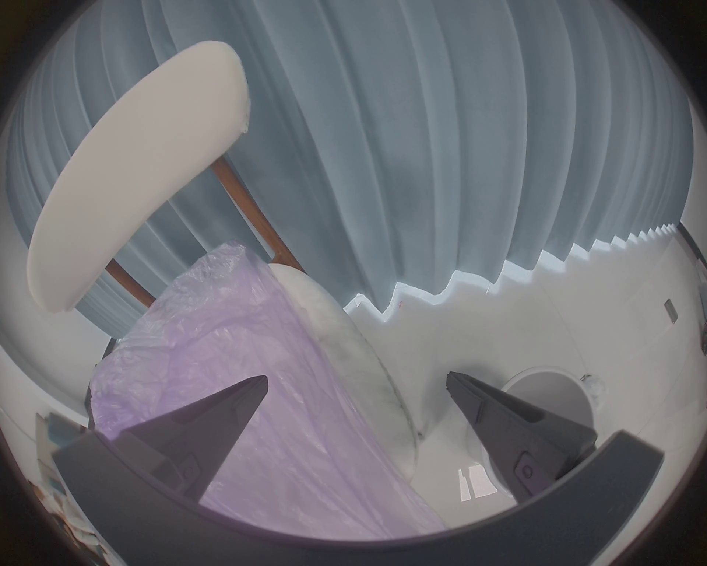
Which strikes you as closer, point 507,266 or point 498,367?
point 498,367

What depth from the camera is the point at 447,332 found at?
0.570 m

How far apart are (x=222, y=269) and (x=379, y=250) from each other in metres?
0.380

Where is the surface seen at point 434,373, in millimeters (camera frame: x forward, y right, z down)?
(498, 235, 264)

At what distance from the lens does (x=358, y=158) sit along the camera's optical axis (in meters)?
0.353

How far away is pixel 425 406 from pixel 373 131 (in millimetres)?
674

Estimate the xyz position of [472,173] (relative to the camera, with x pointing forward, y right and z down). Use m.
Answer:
(0.367, 0.282, -0.260)

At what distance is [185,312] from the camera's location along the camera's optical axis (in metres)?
0.213

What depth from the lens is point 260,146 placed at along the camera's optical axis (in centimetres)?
30.3

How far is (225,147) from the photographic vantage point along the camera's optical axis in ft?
0.581

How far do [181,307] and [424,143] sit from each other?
0.484 meters

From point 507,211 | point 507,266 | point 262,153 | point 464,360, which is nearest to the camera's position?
point 262,153

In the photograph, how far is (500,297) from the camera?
0.583 metres

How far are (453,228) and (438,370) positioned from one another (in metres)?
0.407

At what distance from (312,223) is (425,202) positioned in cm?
26.2

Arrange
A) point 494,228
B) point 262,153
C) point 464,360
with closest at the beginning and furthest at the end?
1. point 262,153
2. point 494,228
3. point 464,360

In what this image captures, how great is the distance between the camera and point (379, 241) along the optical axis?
0.497 m

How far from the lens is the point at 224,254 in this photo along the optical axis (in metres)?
0.228

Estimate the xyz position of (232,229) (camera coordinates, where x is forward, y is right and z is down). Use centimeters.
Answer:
(44.5, -32.3, -14.4)

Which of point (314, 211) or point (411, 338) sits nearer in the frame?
point (314, 211)

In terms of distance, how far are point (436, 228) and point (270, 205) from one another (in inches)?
14.67

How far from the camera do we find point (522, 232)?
465 millimetres

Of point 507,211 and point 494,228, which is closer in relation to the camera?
point 507,211
